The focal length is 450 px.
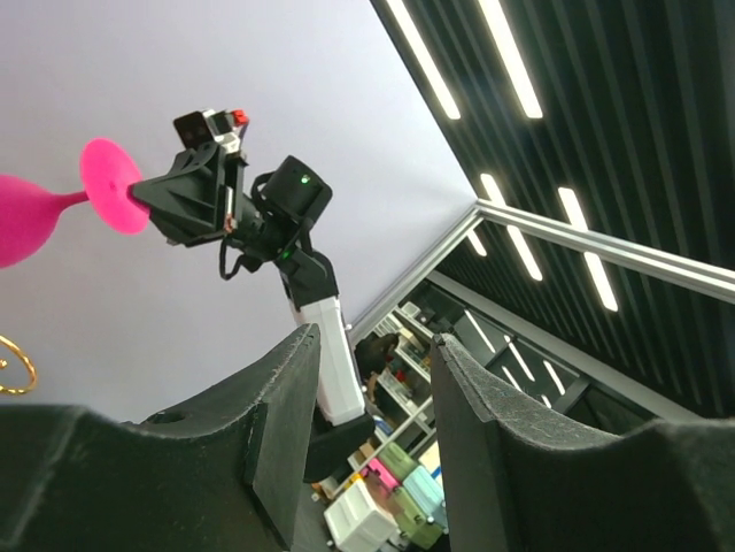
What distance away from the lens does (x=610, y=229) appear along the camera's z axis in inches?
108.60

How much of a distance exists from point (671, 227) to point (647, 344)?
1377mm

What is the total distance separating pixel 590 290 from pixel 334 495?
287.6 centimetres

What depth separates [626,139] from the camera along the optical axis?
210.6cm

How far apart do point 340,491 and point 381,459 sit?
481 millimetres

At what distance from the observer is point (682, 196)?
2144 mm

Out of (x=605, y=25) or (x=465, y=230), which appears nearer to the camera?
(x=465, y=230)

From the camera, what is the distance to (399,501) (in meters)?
3.915

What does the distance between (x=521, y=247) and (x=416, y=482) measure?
2276mm

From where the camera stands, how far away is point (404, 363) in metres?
5.198

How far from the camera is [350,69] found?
0.809 meters

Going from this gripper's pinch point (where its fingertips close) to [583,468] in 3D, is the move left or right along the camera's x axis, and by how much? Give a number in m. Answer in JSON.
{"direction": "right", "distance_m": 0.022}

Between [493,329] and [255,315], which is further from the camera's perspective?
[493,329]

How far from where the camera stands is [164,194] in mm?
390

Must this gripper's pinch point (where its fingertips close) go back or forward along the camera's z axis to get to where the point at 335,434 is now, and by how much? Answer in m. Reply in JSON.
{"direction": "forward", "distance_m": 0.444}

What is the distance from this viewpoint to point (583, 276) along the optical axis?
11.436 ft

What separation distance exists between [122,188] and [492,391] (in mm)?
354

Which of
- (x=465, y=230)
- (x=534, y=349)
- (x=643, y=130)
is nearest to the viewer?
(x=465, y=230)

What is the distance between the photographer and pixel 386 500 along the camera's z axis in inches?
155.49

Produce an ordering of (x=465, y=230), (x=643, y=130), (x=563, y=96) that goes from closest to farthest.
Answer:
(x=465, y=230) < (x=643, y=130) < (x=563, y=96)

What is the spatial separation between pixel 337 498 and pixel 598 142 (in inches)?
132.98

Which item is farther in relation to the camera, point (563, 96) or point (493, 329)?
point (493, 329)

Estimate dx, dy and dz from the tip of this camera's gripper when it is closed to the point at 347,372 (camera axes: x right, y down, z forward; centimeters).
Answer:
(-3.5, 10.4, 44.9)

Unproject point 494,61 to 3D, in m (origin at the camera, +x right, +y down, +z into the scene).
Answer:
(0.679, -1.237, 2.522)

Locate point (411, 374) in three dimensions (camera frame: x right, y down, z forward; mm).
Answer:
(415, 1053, 5031)

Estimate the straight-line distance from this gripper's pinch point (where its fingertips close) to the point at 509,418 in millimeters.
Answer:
77

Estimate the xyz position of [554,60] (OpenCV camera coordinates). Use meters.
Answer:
(0.867, -1.060, 2.145)
